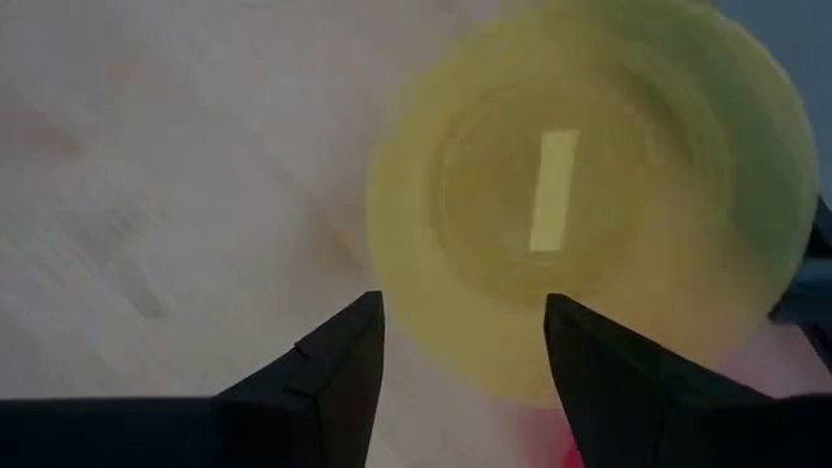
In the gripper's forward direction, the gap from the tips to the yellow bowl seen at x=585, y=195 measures 2 inches.
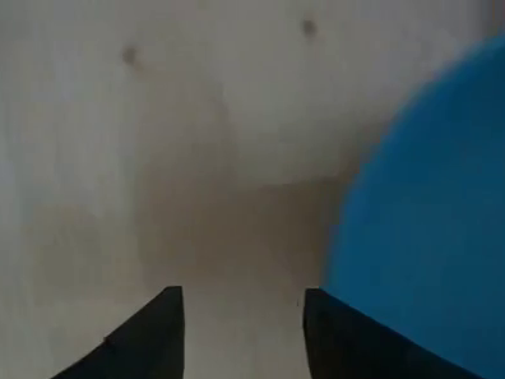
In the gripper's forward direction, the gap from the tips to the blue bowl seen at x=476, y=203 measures 2 inches.
